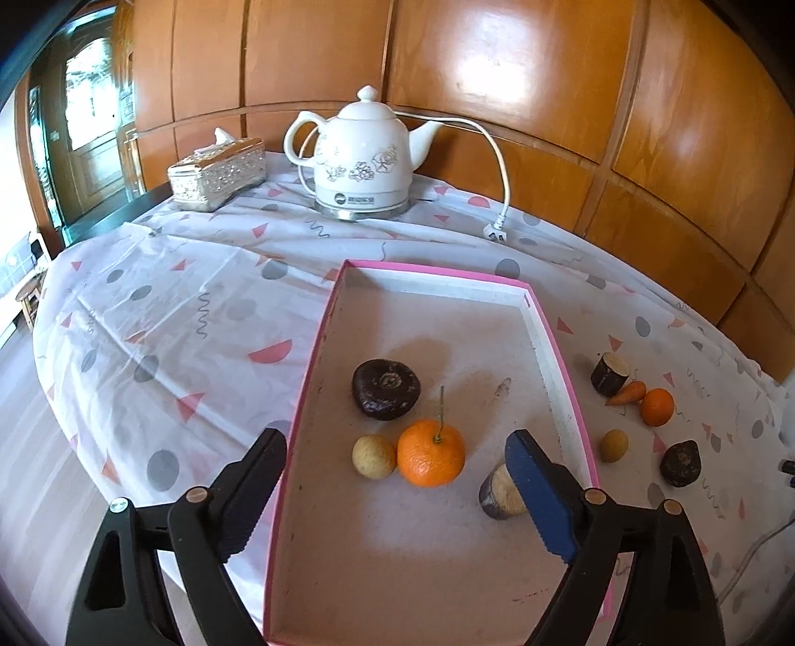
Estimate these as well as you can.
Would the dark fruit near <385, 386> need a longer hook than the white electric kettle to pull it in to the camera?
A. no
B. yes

A

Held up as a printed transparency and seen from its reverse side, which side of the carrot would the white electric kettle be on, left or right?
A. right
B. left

A

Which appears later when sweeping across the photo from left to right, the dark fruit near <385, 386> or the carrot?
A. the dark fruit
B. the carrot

B

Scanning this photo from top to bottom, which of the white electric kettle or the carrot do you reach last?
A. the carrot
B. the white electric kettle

A

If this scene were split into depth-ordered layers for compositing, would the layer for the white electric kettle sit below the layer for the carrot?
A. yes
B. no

A

